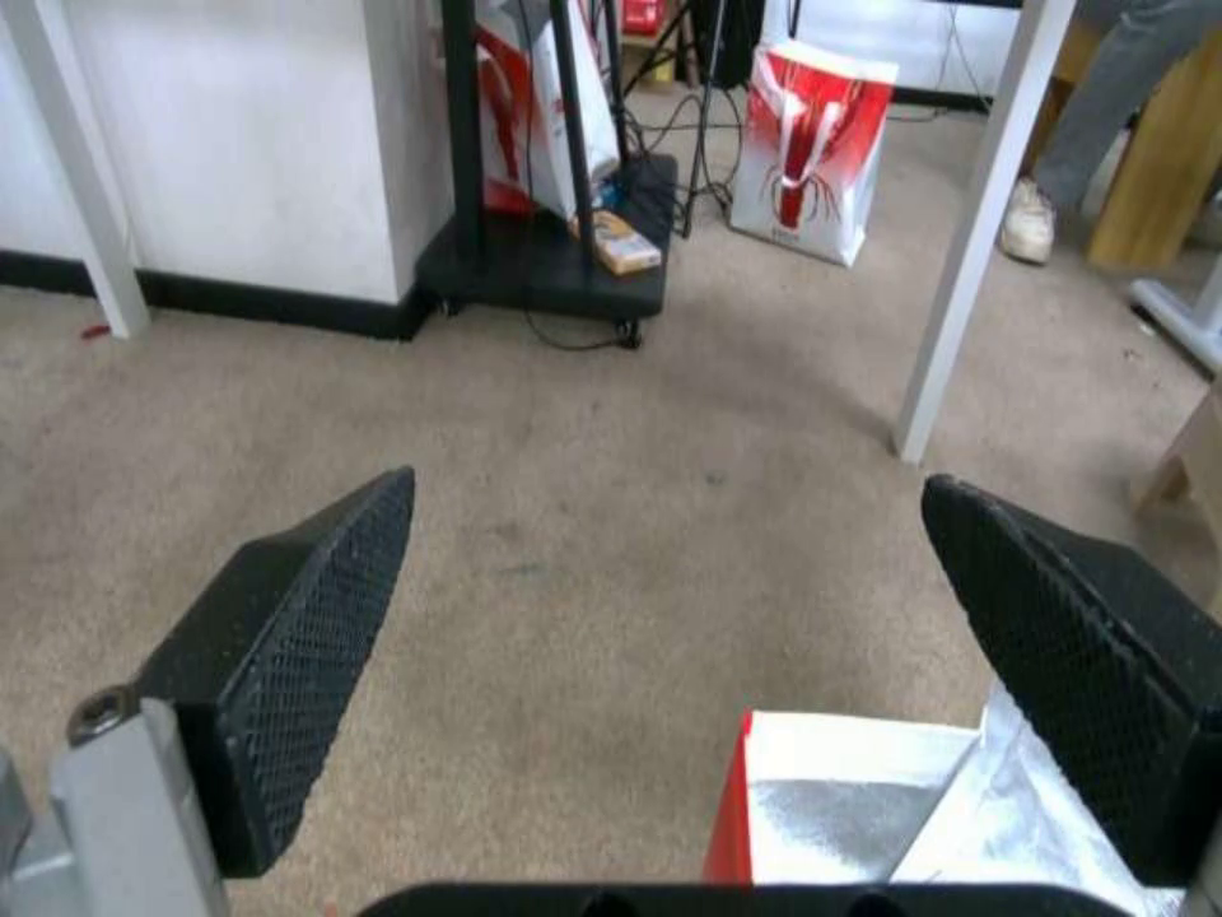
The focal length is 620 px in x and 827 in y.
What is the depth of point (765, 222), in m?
1.42
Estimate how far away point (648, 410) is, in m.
0.94
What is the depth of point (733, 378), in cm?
101.9
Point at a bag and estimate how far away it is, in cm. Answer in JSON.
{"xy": [816, 103], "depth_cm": 127.0}
